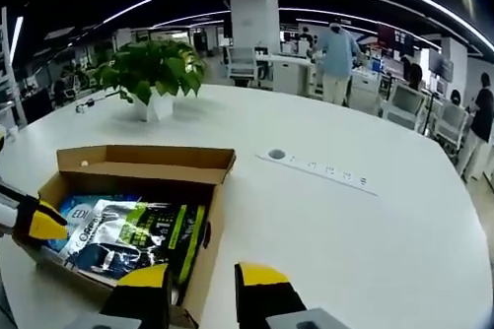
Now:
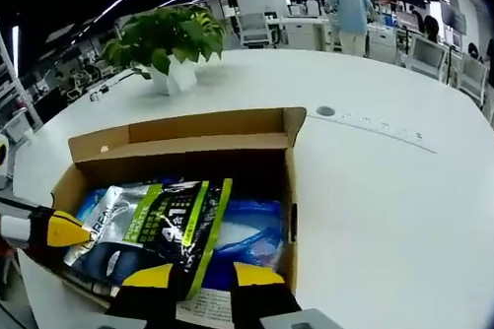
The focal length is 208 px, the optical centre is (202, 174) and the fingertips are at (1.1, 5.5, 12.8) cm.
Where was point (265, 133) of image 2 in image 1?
[215, 169]
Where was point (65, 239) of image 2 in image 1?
[45, 233]
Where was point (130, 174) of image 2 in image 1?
[103, 188]
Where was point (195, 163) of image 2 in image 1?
[152, 186]
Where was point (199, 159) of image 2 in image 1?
[155, 184]
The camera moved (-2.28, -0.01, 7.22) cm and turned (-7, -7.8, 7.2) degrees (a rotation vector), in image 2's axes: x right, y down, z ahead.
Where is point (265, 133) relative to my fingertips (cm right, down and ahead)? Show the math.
Same point in image 1: (215, 169)
Lens distortion: too large to triangulate
Estimated depth: about 29.9 cm
Right of the camera: about 9.6 cm
Down from the camera: about -6.2 cm
Offset = (right, down, depth) - fingertips = (9.6, -6.2, 29.9) - (1.1, 5.5, 12.8) = (8.5, -11.7, 17.1) cm
Is that point where the fingertips would close? no
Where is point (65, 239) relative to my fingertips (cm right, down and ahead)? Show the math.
Same point in image 1: (45, 233)
Lens distortion: too large to triangulate
Estimated depth: about 16.3 cm
Right of the camera: about -13.2 cm
Down from the camera: about 6.3 cm
Offset = (right, down, depth) - fingertips = (-13.2, 6.3, 16.3) - (1.1, 5.5, 12.8) = (-14.3, 0.8, 3.5) cm
Is that point where the fingertips would close? no
